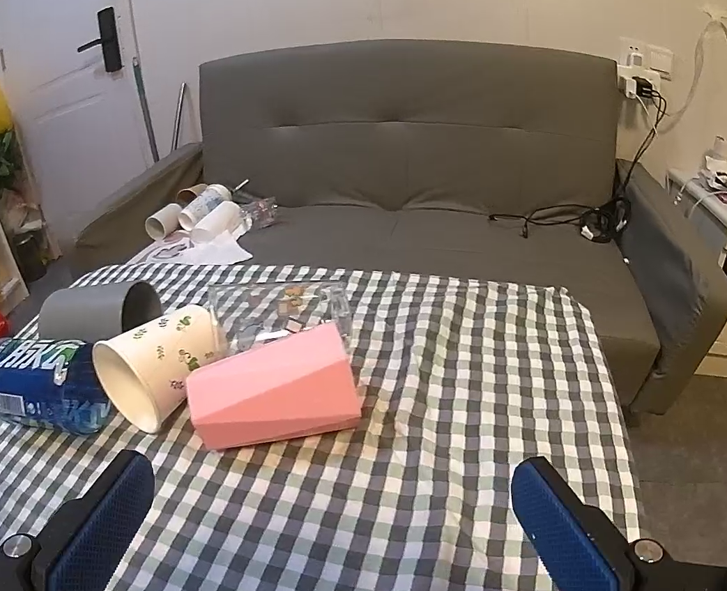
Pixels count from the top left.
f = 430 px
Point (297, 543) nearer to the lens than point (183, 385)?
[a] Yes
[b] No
a
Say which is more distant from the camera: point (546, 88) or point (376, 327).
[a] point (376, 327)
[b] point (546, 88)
b
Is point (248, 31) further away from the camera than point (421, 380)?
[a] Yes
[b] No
a
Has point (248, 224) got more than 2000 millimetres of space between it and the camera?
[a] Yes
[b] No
b
